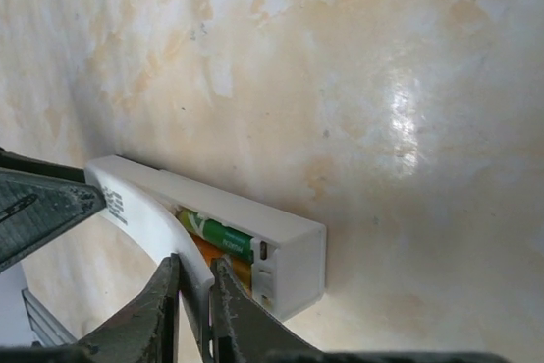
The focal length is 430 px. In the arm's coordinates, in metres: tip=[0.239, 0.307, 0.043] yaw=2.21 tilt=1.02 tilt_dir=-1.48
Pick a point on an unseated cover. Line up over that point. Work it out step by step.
Unseated cover: at (131, 215)
Where the gripper would land: (264, 240)
Error right in the picture ≈ -0.053 m
Error up in the picture ≈ -0.001 m
Picture right, in the arm's axes = (cos(yaw), sin(yaw)) = (cos(2.21), sin(2.21)) = (-0.597, 0.803)
Picture up, in the arm's axes = (-sin(yaw), cos(yaw)) = (-0.803, -0.597)
Move = error right × picture right + error up × picture up = -0.053 × (-0.597, 0.803) + (-0.001) × (-0.803, -0.597) = (0.032, -0.042) m
Goal = tip + move = (0.239, 0.307) + (0.032, -0.042) = (0.271, 0.265) m
Distance to move = √(0.032² + (-0.042)²) = 0.053 m
Lined up to begin with (within 0.02 m)? 0.053 ≥ 0.02, so no
